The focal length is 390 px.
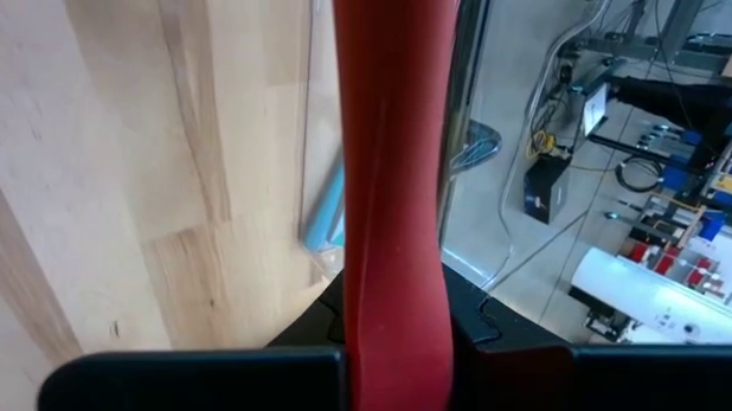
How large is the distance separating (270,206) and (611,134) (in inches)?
154.48

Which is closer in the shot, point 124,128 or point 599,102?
point 124,128

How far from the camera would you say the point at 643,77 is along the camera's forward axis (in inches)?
108.04

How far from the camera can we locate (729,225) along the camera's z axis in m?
4.172

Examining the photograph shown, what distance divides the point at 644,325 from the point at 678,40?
4.017 m

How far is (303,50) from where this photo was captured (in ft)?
0.782

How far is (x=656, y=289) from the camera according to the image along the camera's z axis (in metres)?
4.635

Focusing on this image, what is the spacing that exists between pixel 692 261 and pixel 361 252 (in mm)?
5907

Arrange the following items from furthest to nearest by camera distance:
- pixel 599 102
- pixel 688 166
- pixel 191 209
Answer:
1. pixel 599 102
2. pixel 688 166
3. pixel 191 209

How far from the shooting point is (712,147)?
2354mm

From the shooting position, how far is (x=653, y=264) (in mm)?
4660

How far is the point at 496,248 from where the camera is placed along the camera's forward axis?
3026 millimetres

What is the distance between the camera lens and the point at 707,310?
440.5 cm

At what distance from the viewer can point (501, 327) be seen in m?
0.065

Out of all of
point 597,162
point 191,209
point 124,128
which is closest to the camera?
point 124,128

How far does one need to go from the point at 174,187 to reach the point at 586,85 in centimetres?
313.4

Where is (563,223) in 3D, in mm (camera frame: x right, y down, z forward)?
(1956, 176, 3836)

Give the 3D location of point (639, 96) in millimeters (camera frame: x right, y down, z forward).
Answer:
(2035, -812, 2867)

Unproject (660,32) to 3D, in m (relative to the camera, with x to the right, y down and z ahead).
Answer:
(1.677, -0.985, 2.190)

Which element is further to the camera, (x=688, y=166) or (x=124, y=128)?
(x=688, y=166)

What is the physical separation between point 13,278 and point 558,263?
5.115m

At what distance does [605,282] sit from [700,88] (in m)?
3.111

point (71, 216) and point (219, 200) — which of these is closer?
point (71, 216)
